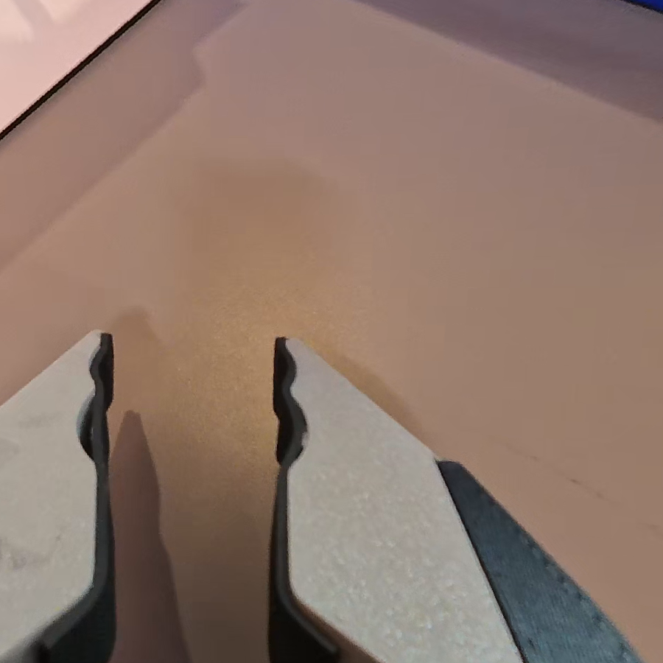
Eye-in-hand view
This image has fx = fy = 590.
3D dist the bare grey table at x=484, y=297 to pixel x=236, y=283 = 7.1 cm
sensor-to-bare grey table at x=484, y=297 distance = 18.5 cm
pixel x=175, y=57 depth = 22.8 cm
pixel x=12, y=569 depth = 6.5 cm
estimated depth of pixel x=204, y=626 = 13.9 cm
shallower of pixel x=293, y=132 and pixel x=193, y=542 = pixel x=193, y=542
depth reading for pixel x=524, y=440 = 16.5 cm
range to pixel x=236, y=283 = 18.4 cm
